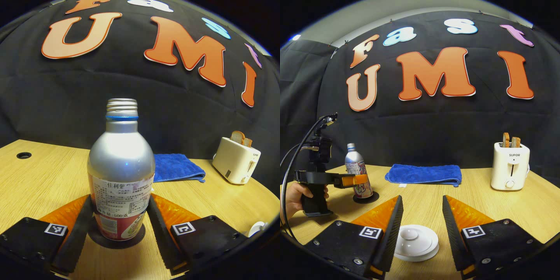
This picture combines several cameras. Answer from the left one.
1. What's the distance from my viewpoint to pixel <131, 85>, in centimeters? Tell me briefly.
The camera sees pixel <131, 85> at a depth of 36 cm.
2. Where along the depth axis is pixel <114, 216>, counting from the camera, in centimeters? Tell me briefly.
Pixel <114, 216> has a depth from the camera of 9 cm.
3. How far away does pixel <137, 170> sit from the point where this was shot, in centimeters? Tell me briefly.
The depth of pixel <137, 170> is 9 cm.
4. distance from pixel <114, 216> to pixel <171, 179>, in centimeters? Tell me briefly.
The segment joining pixel <114, 216> and pixel <171, 179> has a length of 25 cm.
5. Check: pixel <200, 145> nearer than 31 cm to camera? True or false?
False.
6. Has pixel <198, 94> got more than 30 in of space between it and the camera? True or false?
False.
